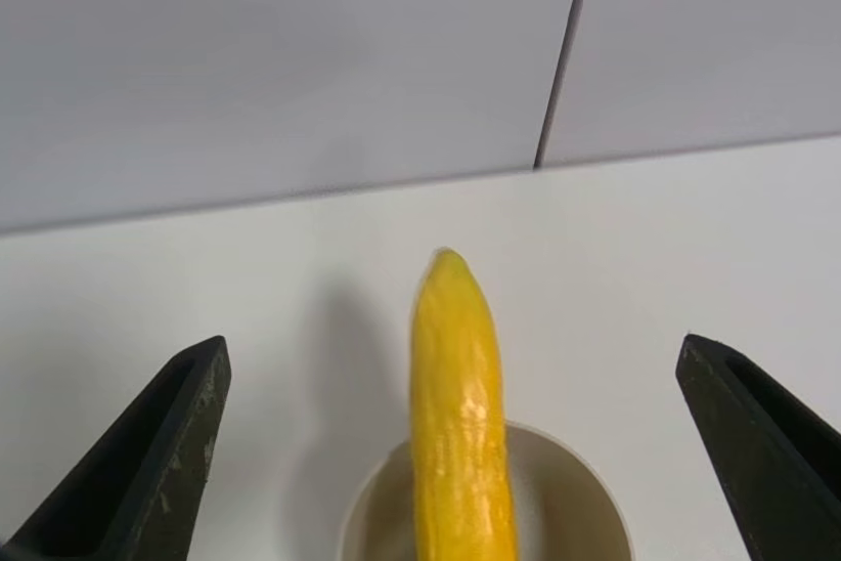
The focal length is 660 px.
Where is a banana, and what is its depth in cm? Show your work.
Pixel: (465, 490)
Edge pixels: (412, 496), (511, 484)
Apparent size = √((511 − 412)² + (496 − 484)²) = 100 px
True size ≈ 3.5 cm
Distance = focal length × true size / apparent size = 660 × 3.5 / 100 = 23.1 cm
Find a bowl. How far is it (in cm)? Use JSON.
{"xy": [587, 553], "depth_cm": 27.7}
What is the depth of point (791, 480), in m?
0.087
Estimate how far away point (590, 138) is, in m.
0.358
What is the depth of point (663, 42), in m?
0.298
